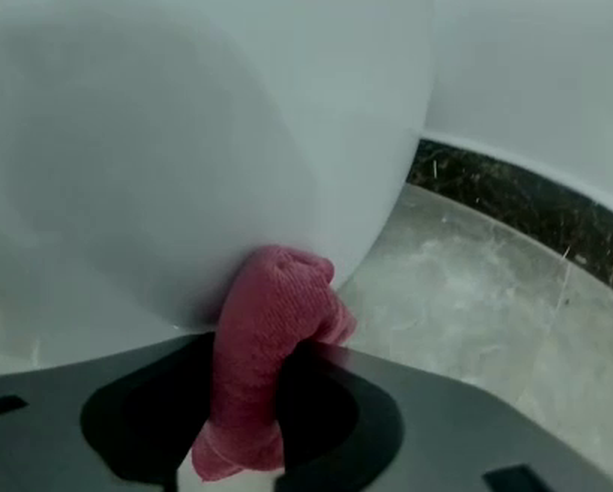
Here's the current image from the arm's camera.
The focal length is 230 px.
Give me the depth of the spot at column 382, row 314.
about 25.9 centimetres
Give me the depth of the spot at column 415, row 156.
about 39.8 centimetres
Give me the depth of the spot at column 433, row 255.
about 30.9 centimetres
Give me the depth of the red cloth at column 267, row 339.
about 8.3 centimetres
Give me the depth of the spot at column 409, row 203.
about 40.1 centimetres
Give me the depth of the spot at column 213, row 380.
about 8.6 centimetres
